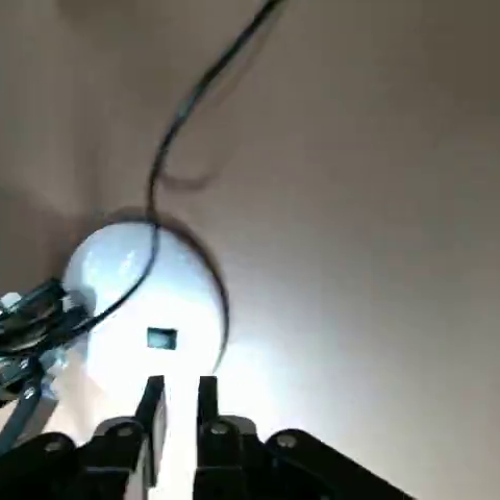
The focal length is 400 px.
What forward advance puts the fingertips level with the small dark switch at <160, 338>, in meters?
0.128 meters.
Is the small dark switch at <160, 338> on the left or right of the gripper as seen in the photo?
Left.
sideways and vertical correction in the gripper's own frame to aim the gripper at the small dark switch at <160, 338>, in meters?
Left by 0.023 meters; down by 0.021 meters.
